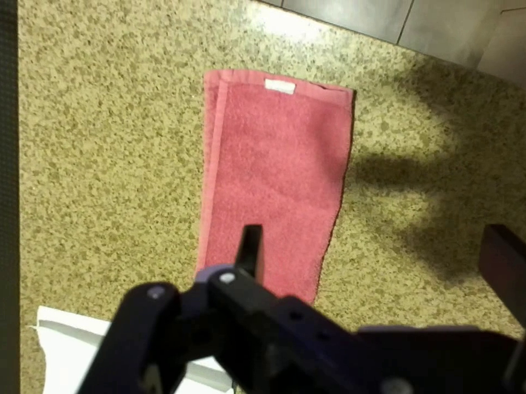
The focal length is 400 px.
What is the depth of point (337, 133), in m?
0.385
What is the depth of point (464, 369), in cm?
8.4
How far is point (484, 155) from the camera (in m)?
0.385
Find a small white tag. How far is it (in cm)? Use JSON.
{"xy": [280, 86], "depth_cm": 38.4}
